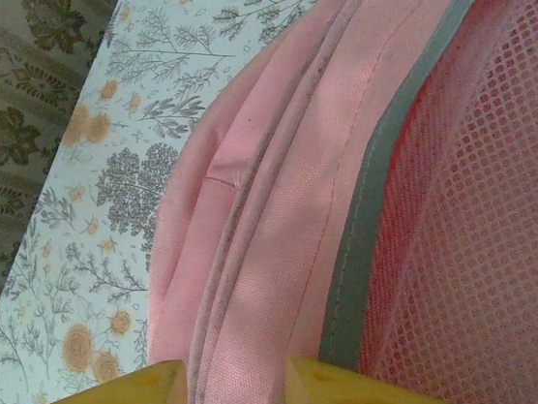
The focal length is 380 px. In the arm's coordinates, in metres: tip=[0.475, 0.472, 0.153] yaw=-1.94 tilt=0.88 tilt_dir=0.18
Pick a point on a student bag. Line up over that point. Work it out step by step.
Student bag: at (248, 242)
Going straight down, the gripper lands at: (263, 371)
Gap right in the image ≈ -0.007 m
Gap up in the image ≈ 0.040 m
Image right, in the arm's axes = (cos(yaw), sin(yaw)) = (cos(-1.94), sin(-1.94)) = (-0.361, -0.933)
Image up, in the arm's axes = (-sin(yaw), cos(yaw)) = (0.933, -0.361)
Move = gap right × image right + gap up × image up = -0.007 × (-0.361, -0.933) + 0.040 × (0.933, -0.361) = (0.040, -0.008) m
Target = tip + move = (0.475, 0.472) + (0.040, -0.008) = (0.515, 0.464) m
Length of the move = √(0.040² + (-0.008)²) = 0.041 m
Lined up to begin with (within 0.02 m)? 0.041 ≥ 0.02, so no
